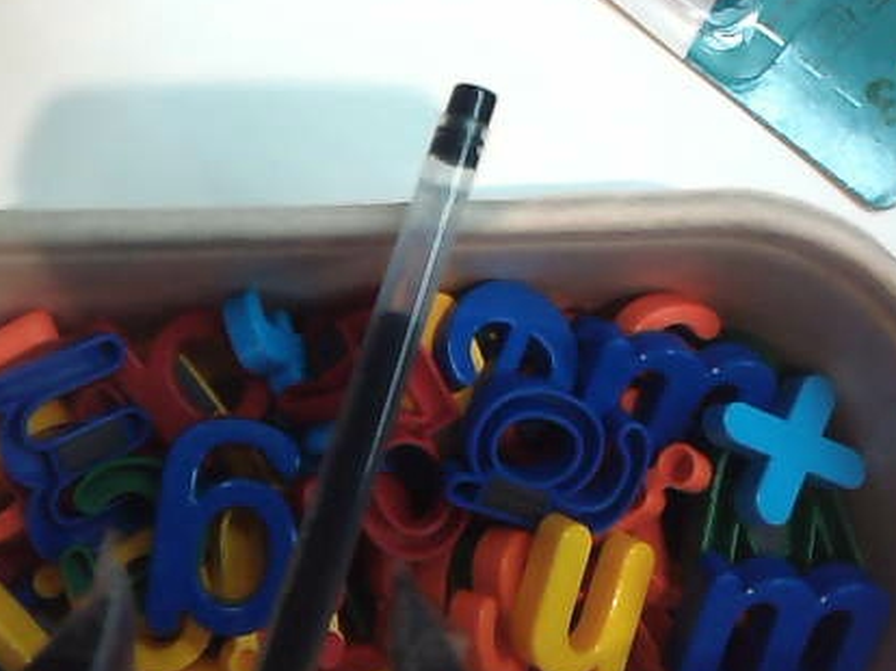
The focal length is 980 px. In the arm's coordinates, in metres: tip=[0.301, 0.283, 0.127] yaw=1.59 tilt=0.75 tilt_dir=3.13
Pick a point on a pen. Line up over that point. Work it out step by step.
Pen: pixel (369, 418)
Where the gripper would land: (283, 523)
Offset right in the image: about 0.012 m
Offset up in the image: about 0.016 m
Image right, in the arm's axes = (cos(yaw), sin(yaw)) = (cos(1.59), sin(1.59)) = (-0.019, 1.000)
Image up, in the arm's axes = (-sin(yaw), cos(yaw)) = (-1.000, -0.019)
Move = offset right * image right + offset up * image up = 0.012 * (-0.019, 1.000) + 0.016 * (-1.000, -0.019) = (-0.016, 0.012) m
Target = tip + move = (0.301, 0.283) + (-0.016, 0.012) = (0.285, 0.295) m
Length of the move = sqrt((-0.016)^2 + 0.012^2) = 0.02000 m
Lined up to begin with (within 0.02 m)? 0.02000 >= 0.02, so no
